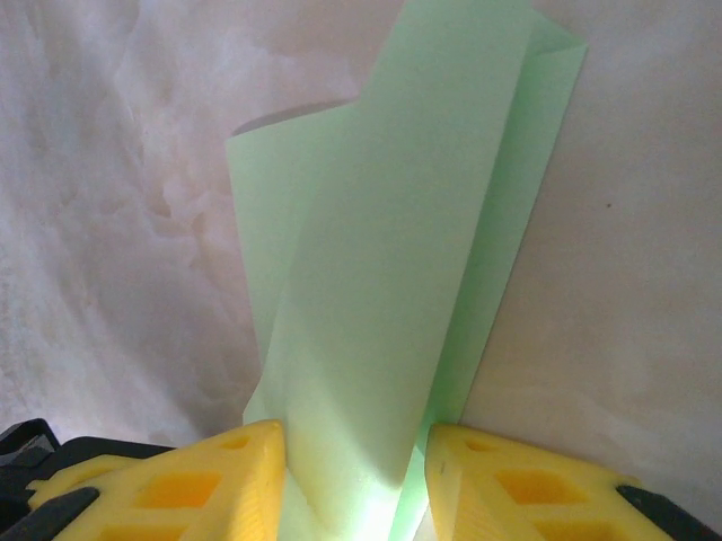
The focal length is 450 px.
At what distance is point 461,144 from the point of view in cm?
7.2

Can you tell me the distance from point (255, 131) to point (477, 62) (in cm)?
5.7

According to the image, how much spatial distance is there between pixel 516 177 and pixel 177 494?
0.075 meters

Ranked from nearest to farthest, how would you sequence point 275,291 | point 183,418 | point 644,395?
point 644,395 < point 275,291 < point 183,418

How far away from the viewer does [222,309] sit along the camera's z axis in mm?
130

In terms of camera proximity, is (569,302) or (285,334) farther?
(285,334)

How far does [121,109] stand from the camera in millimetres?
141

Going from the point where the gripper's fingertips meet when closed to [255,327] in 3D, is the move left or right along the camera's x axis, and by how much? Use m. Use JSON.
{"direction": "left", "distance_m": 0.030}

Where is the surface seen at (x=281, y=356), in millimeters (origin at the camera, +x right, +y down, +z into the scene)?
(-19, 20, 108)

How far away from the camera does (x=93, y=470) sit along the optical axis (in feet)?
0.401

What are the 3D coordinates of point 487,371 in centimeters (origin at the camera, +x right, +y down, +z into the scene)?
(2.3, 1.8, 8.1)

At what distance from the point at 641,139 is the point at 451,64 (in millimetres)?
30

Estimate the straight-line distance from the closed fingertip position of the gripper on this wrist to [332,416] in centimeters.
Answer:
0.9

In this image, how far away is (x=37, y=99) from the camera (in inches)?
7.15

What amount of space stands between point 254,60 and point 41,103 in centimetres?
13.5

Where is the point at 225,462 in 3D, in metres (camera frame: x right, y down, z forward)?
(-0.022, 0.031, 0.072)

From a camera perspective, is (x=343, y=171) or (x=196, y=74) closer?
(x=343, y=171)

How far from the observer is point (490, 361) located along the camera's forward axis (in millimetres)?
80

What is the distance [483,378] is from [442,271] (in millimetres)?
22

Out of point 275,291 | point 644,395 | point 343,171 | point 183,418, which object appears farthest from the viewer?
point 183,418

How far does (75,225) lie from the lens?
0.607ft

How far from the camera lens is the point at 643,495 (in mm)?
62

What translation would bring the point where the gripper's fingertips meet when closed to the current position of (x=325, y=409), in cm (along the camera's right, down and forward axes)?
(-0.9, -0.5, 0.6)

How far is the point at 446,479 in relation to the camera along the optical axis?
8.3 centimetres

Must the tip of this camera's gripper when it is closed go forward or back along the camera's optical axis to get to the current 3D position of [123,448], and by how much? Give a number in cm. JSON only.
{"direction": "forward", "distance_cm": 3.8}

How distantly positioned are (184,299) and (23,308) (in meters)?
0.187

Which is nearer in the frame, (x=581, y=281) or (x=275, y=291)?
(x=581, y=281)
